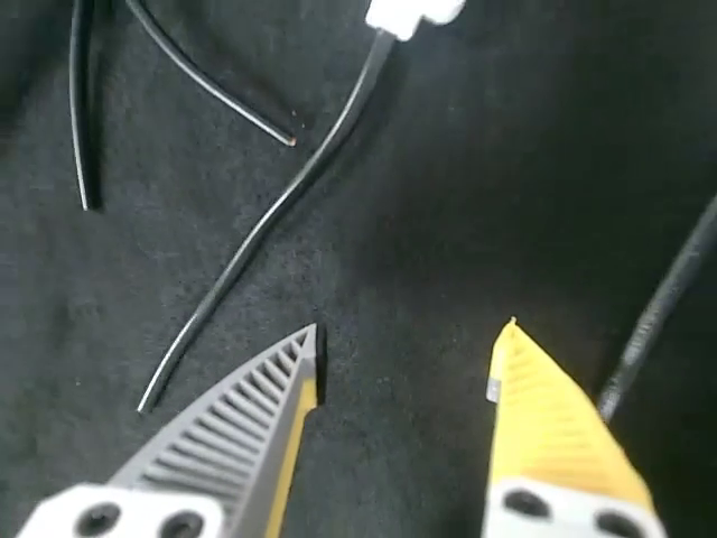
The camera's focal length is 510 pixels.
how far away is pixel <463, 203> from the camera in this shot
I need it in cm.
~13.9 cm.

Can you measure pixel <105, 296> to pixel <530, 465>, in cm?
~12.8 cm.

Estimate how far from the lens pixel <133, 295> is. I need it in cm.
~15.4 cm.

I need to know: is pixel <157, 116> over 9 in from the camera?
No.

